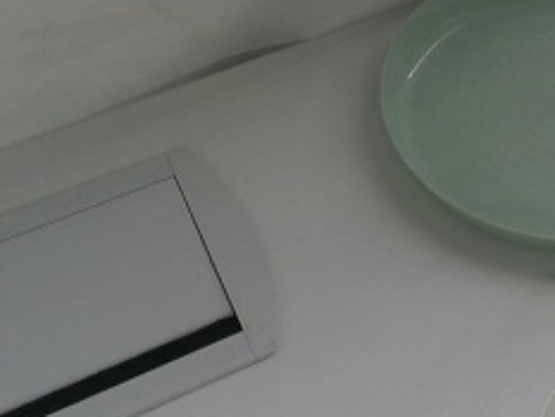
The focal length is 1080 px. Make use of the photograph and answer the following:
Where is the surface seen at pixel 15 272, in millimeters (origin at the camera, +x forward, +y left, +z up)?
(537, 122, -30)

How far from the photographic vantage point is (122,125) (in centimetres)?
57.4

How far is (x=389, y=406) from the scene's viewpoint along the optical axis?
0.465 m

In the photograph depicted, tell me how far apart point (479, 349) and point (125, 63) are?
220 millimetres

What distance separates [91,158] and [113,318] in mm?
95

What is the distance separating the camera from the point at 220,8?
0.533m

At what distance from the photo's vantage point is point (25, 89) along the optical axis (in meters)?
0.519

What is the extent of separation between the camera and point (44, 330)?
0.514m

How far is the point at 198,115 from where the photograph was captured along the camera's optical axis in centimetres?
57.2

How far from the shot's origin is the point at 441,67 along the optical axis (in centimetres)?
56.4

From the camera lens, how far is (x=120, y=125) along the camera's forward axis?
1.882 ft

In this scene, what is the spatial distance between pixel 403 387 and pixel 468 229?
0.085 metres

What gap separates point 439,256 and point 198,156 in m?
0.139

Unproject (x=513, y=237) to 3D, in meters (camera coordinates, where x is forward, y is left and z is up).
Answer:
(0.487, -0.108, -0.014)

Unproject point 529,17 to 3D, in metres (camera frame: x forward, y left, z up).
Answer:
(0.569, -0.136, 0.103)

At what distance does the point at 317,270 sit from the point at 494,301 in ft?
0.278

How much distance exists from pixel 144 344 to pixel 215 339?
0.104 ft

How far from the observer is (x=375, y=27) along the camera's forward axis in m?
0.582
